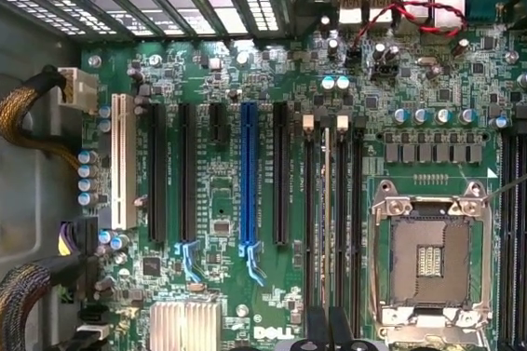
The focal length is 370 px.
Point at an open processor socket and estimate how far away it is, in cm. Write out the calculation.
Position in the image: (429, 261)
Opposite edges: (369, 261), (491, 264)
Size in pixels = sqrt((491 - 369)^2 + (264 - 261)^2) = 122 px
Physical size: about 7.7 cm
Depth = focal length * physical size / size in pixels = 370 * 7.7 / 122 = 23.4 cm
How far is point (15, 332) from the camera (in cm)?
16.8
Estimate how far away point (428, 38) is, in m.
0.230
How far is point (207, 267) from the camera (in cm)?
24.3
